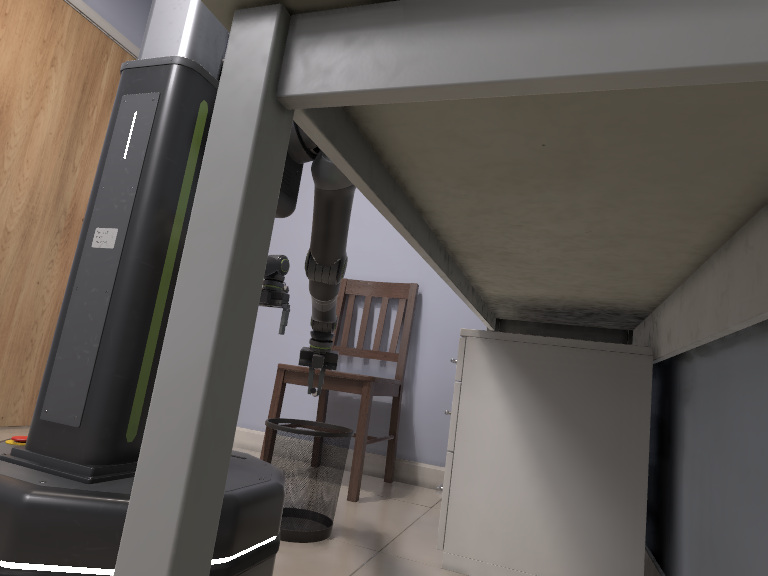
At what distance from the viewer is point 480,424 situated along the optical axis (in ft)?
4.329

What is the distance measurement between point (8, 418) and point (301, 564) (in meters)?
1.856

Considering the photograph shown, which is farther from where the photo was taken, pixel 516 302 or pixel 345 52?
pixel 516 302

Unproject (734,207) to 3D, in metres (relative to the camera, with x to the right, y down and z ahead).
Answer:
(0.437, -0.100, 0.622)

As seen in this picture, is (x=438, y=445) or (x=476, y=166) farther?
(x=438, y=445)

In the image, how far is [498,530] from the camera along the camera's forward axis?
125.2 cm

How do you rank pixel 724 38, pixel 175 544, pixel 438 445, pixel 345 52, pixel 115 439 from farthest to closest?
pixel 438 445 → pixel 115 439 → pixel 345 52 → pixel 175 544 → pixel 724 38

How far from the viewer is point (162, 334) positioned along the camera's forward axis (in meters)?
0.790

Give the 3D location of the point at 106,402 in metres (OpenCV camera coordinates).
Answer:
(-0.397, 0.164, 0.714)

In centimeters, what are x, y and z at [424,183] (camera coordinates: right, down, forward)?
(5.5, -14.3, 68.2)

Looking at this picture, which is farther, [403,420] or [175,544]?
[403,420]

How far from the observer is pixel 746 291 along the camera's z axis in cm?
64.2

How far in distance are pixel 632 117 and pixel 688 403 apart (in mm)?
907

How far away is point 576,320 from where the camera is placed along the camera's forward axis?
1.620 meters

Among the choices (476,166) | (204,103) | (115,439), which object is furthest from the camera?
(204,103)

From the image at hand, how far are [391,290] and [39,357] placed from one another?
5.603 ft

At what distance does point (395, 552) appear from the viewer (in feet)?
4.419

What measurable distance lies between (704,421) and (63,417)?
44.76 inches

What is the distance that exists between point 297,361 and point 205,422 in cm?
230.3

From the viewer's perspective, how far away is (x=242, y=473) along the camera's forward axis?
864mm

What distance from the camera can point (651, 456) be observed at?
150.4 cm

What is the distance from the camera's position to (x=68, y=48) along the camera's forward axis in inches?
94.58

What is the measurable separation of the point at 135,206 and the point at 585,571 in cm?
123.5
